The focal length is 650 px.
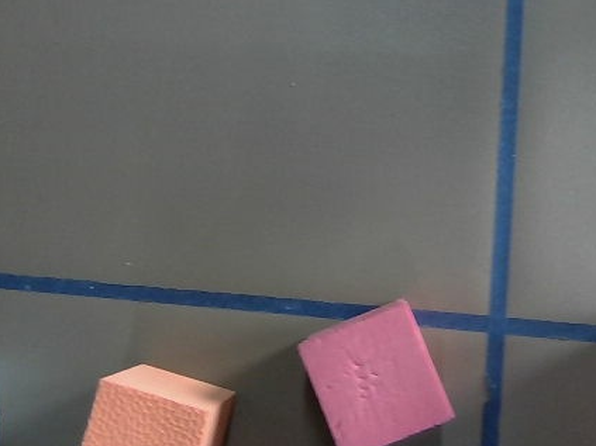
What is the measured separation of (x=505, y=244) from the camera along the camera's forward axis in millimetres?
379

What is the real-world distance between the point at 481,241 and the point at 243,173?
0.149 meters

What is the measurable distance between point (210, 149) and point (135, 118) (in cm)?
5.3

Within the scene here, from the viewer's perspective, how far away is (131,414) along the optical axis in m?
0.334

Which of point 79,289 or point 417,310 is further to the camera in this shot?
point 79,289

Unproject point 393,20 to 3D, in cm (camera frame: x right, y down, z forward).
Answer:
(5.9, -12.4, 39.9)

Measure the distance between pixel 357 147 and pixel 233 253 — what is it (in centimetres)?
10.0

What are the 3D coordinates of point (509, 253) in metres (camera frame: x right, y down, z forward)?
(0.123, 0.018, 0.378)

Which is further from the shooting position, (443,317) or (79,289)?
(79,289)

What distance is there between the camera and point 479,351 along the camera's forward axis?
375 millimetres

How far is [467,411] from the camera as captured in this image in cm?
37.2

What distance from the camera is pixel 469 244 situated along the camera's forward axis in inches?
15.01

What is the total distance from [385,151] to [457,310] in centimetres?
10.4

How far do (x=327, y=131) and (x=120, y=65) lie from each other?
14.0 centimetres

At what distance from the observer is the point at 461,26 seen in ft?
1.292

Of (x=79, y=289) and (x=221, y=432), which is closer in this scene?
(x=221, y=432)

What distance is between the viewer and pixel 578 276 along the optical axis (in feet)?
1.220

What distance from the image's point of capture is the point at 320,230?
393 millimetres

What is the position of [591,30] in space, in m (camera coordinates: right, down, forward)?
(0.174, -0.114, 0.384)

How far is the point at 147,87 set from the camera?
0.415 m

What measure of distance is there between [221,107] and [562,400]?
0.266 m
